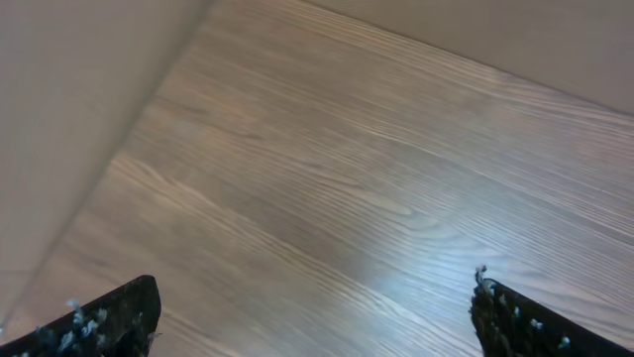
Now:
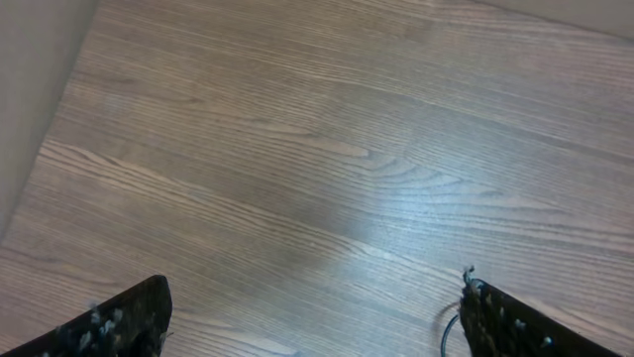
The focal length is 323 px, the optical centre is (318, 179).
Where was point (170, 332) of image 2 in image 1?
[191, 356]
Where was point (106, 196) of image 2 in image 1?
[159, 212]
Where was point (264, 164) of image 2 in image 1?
[309, 206]
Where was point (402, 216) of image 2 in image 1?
[439, 282]
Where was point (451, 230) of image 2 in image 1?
hidden
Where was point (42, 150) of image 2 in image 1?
[113, 161]
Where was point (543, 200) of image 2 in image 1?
[593, 293]
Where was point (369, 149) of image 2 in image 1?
[412, 209]
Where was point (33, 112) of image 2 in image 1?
[114, 127]
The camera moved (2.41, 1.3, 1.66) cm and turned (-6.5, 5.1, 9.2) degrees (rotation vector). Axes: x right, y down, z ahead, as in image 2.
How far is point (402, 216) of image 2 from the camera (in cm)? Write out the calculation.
Match in image 1: (439, 282)
Lens distortion: small
With the camera's turn undone = (439, 282) rotated by (6.5, -5.1, -9.2) degrees = (416, 224)
Shift in x = 416 - 402 = 14 px
Pixels from centre = 416 - 318 = 98 px
Depth = (focal length * move right - pixels from centre * move ahead) / shift = (323 * 2.41 - 98 * 1.66) / 14 = (778.43 - 162.68) / 14 = 615.75 / 14 = 44.0 cm
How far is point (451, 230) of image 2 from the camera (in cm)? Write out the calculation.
Match in image 1: hidden, so can't triangulate
Depth ≈ 42.7 cm
